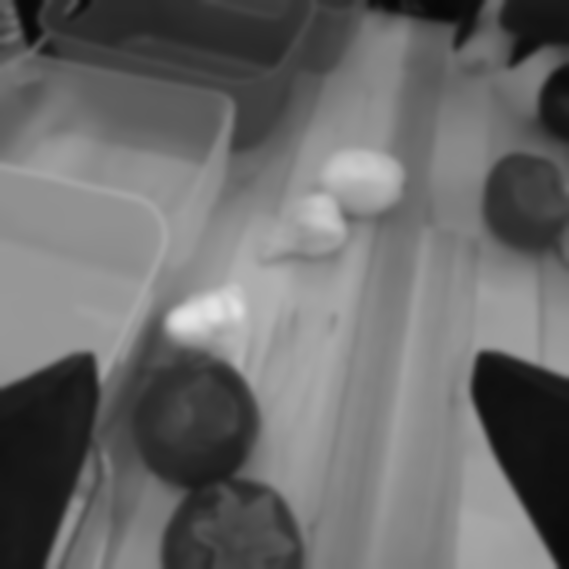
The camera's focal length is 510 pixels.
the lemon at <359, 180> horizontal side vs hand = Right.
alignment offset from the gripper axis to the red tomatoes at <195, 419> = Left 3 cm, down 9 cm.
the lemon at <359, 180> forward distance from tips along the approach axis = 28 cm.
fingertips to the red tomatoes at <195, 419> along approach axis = 12 cm.
